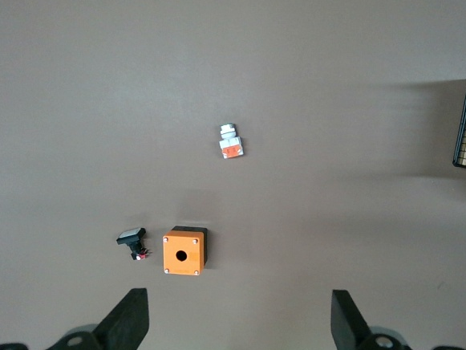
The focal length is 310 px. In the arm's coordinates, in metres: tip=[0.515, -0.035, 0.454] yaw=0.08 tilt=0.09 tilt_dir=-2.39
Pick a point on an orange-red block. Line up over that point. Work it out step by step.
Orange-red block: pixel (231, 143)
Going straight down, the gripper lands at: (271, 186)
Gap right in the image ≈ -0.072 m
Gap up in the image ≈ 0.087 m
Image right, in the arm's axes = (cos(yaw), sin(yaw)) = (cos(0.08), sin(0.08)) = (0.997, 0.080)
Image up, in the arm's axes = (-sin(yaw), cos(yaw)) = (-0.080, 0.997)
Move = gap right · image right + gap up · image up = -0.072 · (0.997, 0.080) + 0.087 · (-0.080, 0.997) = (-0.079, 0.081) m
New position = tip + move = (0.515, -0.035) + (-0.079, 0.081) = (0.436, 0.046) m
Distance to move = √((-0.079)² + 0.081²) = 0.113 m
Lined up before the move (within 0.02 m)? 0.113 ≥ 0.02, so no
